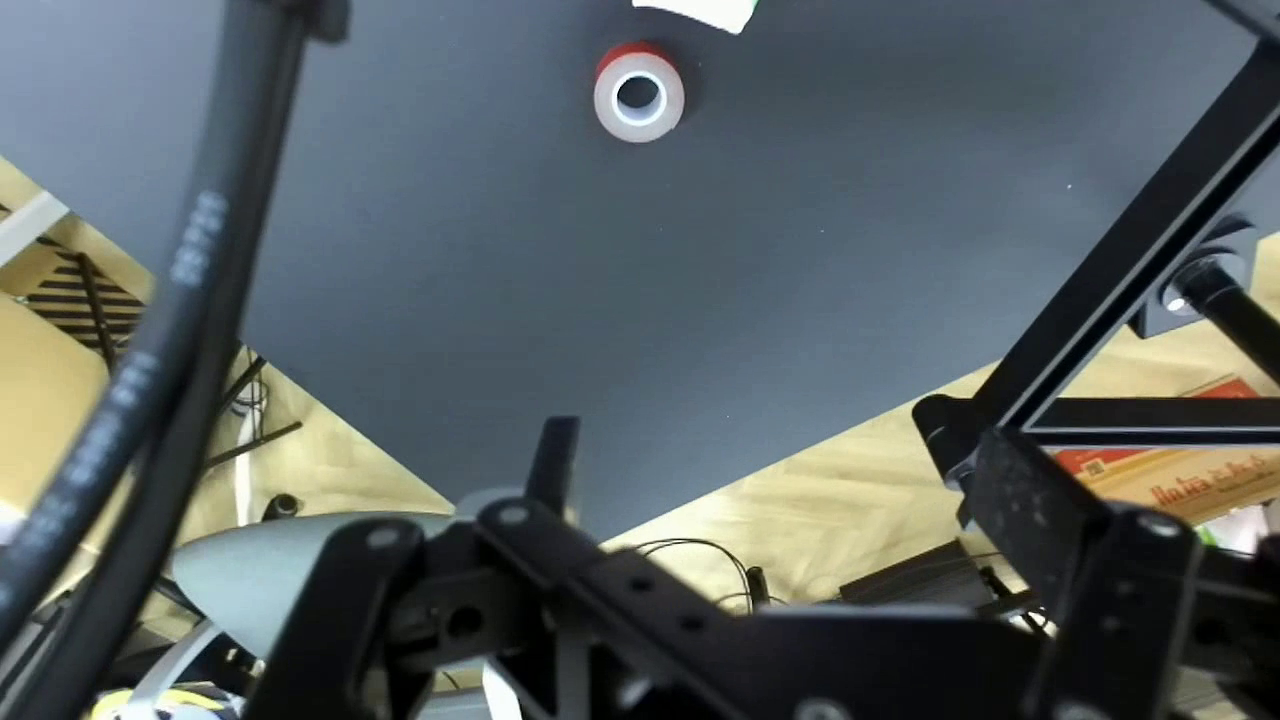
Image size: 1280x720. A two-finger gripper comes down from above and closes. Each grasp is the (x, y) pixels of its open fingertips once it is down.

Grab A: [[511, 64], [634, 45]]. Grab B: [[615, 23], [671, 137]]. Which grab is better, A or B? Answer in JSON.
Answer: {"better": "B", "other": "finger_hits_object"}

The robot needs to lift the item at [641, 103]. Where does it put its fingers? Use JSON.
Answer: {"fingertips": [[578, 96], [697, 78]]}

